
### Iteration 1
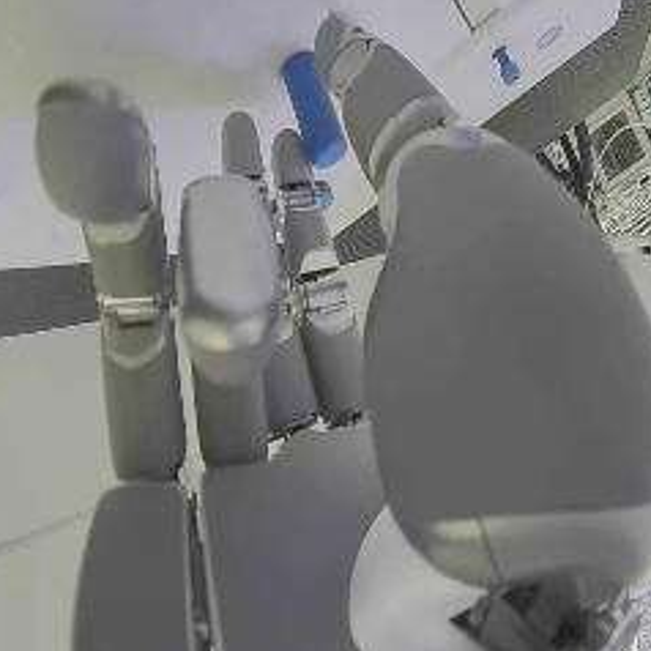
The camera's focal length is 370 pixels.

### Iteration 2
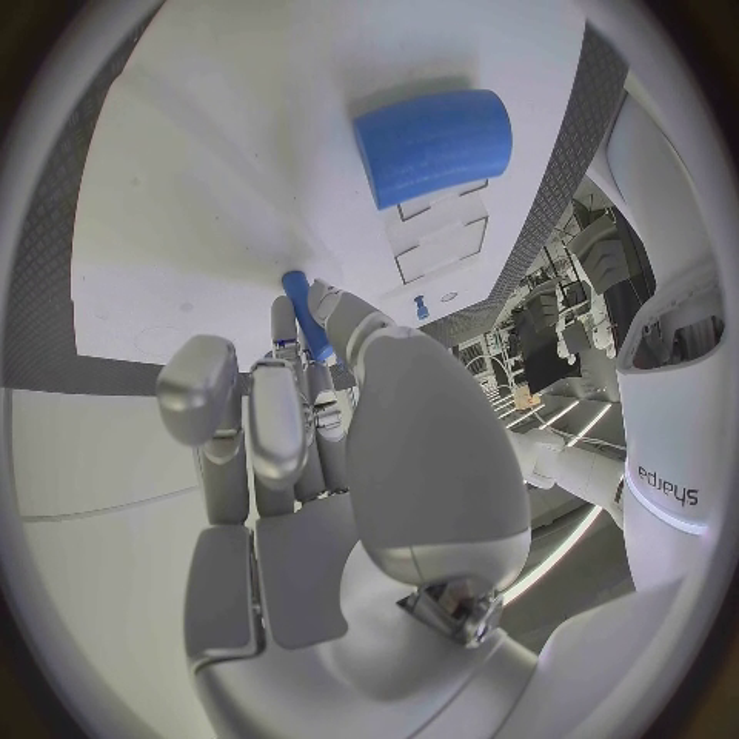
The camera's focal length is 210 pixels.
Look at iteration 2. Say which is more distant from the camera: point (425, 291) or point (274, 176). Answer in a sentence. In terms of distance to the camera, between point (425, 291) and point (274, 176) the larger belongs to point (425, 291).
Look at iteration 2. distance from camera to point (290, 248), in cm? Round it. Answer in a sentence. In camera coordinates, point (290, 248) has a depth of 12 centimetres.
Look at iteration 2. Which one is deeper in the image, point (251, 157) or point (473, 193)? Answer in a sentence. Measured from the camera, the farther of point (473, 193) and point (251, 157) is point (473, 193).
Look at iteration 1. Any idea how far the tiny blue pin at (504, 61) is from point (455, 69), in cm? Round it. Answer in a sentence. The direct distance between the tiny blue pin at (504, 61) and point (455, 69) works out to 3 centimetres.
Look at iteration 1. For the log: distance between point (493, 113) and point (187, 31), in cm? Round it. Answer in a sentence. Point (493, 113) and point (187, 31) sit about 30 centimetres from each other.
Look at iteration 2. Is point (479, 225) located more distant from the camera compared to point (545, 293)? No
